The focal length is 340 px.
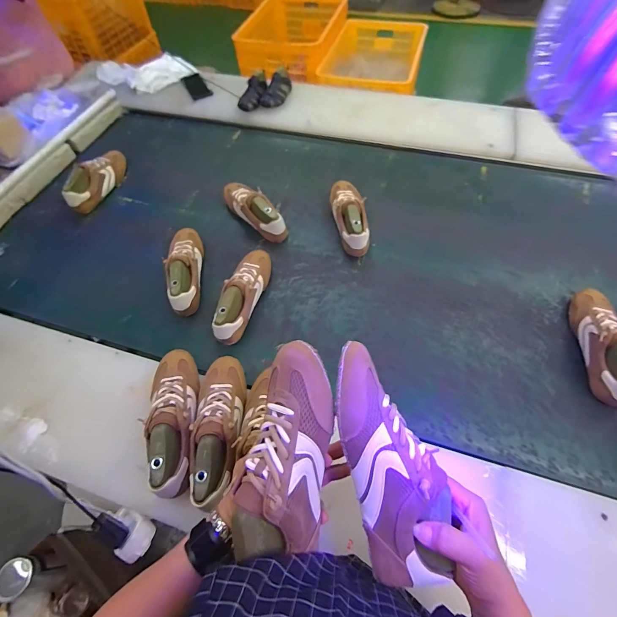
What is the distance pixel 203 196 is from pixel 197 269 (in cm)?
29.2

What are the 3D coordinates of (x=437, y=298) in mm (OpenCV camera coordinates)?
(310, -24, 813)

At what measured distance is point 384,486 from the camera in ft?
1.08

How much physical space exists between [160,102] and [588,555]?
1.66 meters

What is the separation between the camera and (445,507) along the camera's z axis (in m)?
0.33

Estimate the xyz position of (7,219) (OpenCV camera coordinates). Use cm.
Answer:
(-88.2, -26.2, 99.2)

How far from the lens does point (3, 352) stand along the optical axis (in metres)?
0.73

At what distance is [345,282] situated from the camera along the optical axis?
0.82 m

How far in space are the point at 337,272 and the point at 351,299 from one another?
0.08m

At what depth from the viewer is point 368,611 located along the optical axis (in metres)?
0.29

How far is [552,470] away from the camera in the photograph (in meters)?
0.59

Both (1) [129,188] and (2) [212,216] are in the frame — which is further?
(1) [129,188]

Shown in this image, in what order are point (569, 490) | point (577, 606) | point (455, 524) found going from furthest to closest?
point (569, 490) → point (577, 606) → point (455, 524)

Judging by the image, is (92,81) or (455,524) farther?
(92,81)

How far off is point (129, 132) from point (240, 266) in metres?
0.80

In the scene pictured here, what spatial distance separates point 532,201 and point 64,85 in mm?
1623

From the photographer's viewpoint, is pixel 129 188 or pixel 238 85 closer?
pixel 129 188

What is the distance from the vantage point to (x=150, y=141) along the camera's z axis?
3.853 ft

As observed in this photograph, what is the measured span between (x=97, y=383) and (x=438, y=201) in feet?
3.17

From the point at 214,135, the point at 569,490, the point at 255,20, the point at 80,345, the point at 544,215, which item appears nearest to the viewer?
the point at 569,490

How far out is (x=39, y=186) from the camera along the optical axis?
1.05m

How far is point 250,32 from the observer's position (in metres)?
1.61

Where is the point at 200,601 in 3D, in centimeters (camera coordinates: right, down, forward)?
(-8.3, 22.6, 26.1)
